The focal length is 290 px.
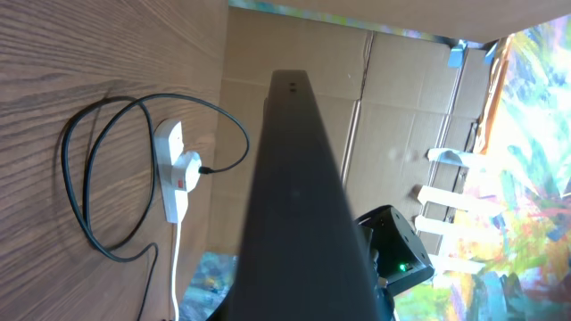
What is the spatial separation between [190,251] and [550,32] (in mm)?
1290

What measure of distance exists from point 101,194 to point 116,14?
0.192m

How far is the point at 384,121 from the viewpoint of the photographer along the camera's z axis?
96.0cm

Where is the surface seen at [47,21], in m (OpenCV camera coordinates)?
(-0.179, -0.104, 0.215)

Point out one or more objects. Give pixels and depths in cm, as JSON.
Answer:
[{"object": "socket", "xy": [169, 142], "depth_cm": 44.4}]

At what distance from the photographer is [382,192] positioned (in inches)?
39.99

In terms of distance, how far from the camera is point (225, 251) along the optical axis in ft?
3.396

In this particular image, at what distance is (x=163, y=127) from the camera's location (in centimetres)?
44.8

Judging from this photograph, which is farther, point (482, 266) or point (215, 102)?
point (482, 266)

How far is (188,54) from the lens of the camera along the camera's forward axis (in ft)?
1.800

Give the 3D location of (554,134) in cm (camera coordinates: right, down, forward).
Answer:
(93.5, -9.3, 100.0)

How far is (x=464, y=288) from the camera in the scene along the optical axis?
1121 mm

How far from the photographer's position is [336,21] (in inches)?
34.45

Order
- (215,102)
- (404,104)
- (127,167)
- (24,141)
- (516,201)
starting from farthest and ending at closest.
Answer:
(516,201)
(404,104)
(215,102)
(127,167)
(24,141)

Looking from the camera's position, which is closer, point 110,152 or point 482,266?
point 110,152

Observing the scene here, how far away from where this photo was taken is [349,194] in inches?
39.81

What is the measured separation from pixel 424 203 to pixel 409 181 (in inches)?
4.06

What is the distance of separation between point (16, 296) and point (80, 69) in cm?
19.1
